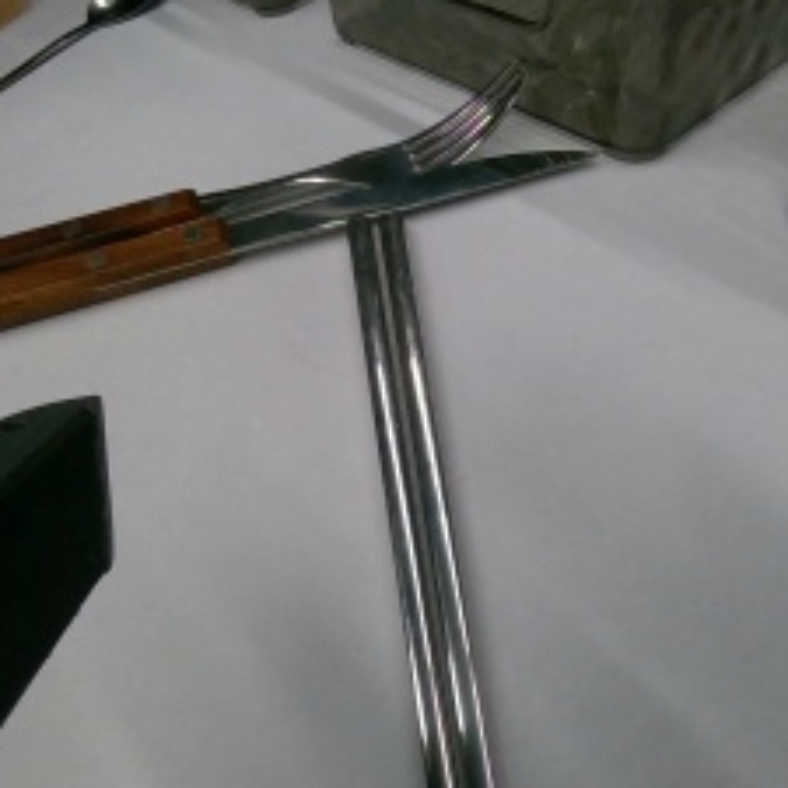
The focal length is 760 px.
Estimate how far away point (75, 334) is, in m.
0.20
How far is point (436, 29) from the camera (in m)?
0.25
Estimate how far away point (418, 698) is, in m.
0.13
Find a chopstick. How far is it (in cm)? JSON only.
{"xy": [439, 646], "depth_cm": 13.3}
